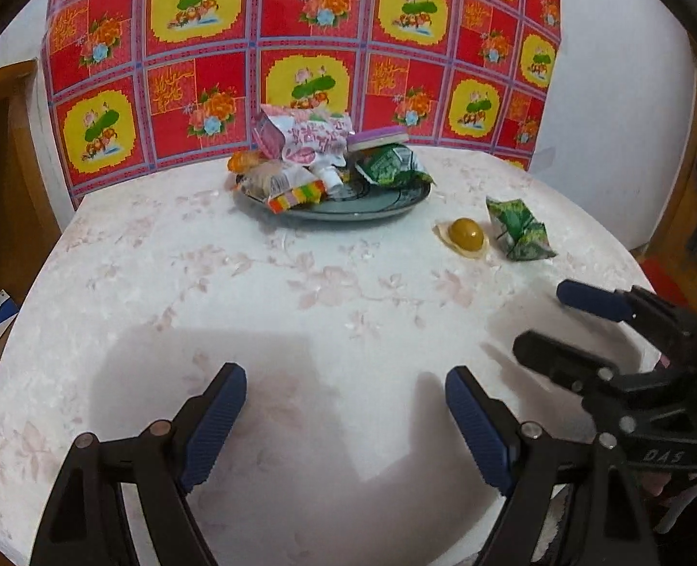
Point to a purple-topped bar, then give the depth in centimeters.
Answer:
[378,136], 23.3 centimeters

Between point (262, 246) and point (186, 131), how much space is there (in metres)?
0.259

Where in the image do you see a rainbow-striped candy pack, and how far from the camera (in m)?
(296, 196), 0.192 m

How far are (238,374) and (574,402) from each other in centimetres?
16.8

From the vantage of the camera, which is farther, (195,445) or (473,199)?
(473,199)

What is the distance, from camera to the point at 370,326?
0.149 meters

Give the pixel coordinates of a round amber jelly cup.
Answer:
(466, 235)

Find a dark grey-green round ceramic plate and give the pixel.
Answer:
[381, 205]

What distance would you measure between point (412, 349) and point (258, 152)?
21.7 cm

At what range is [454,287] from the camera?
17.8cm

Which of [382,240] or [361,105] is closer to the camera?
[382,240]

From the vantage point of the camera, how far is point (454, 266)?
0.194 metres

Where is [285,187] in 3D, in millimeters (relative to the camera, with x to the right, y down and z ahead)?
(-42, -64, 187)

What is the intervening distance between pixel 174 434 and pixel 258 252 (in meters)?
0.139

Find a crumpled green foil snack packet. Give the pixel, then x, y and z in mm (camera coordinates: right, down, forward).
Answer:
(521,229), at (132, -41, 196)

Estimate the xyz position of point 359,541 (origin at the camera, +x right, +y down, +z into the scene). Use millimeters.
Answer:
(4, 90, 73)

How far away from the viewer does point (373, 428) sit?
10.9 cm

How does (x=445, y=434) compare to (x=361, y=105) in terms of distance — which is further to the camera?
(x=361, y=105)

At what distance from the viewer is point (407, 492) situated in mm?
89

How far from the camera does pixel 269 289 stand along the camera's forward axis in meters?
0.164

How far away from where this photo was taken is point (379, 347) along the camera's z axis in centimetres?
14.0

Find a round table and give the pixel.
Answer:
(337, 296)

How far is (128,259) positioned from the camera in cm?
17.5
